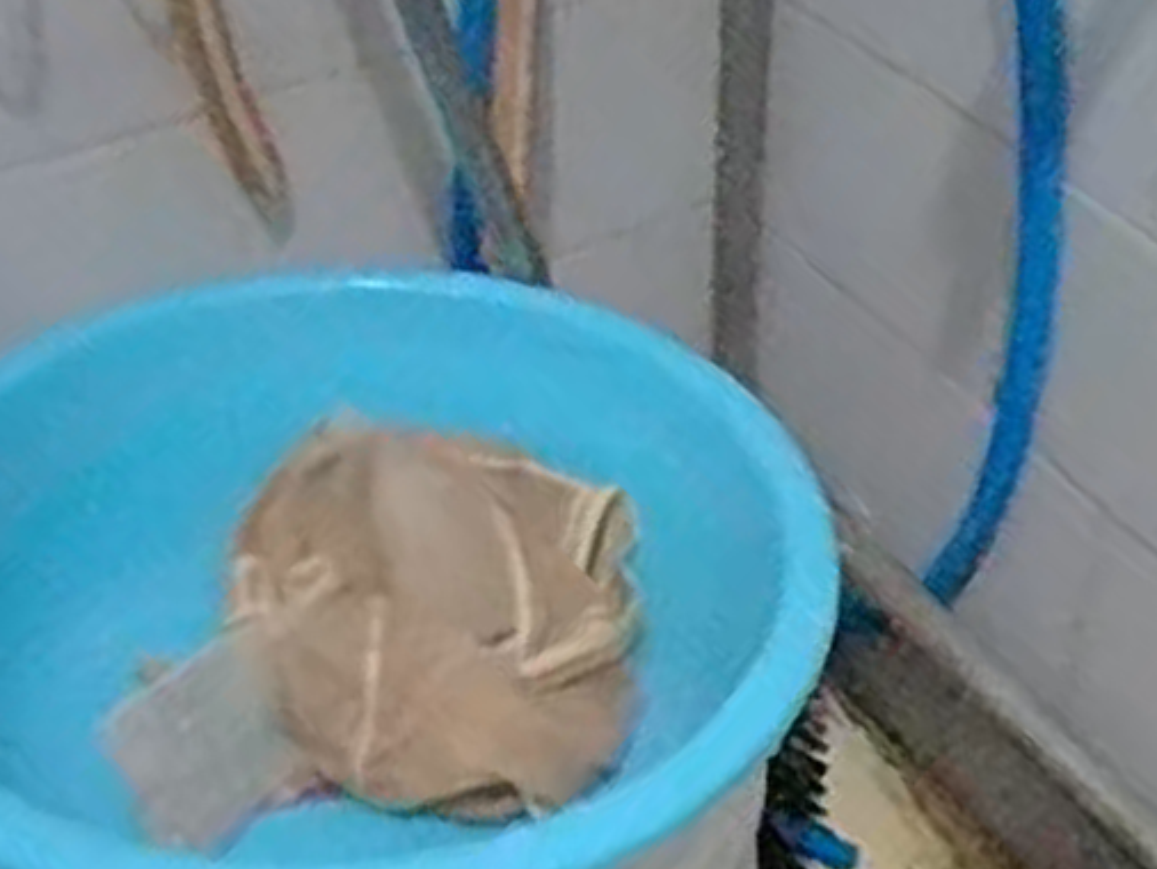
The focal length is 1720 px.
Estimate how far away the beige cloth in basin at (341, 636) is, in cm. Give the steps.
Endpoints: (106, 725), (632, 725)
True size: about 20.5 cm
Size in pixels = 632 - 106 = 526 px
Depth = focal length * true size / size in pixels = 1720 * 20.5 / 526 = 67.0 cm
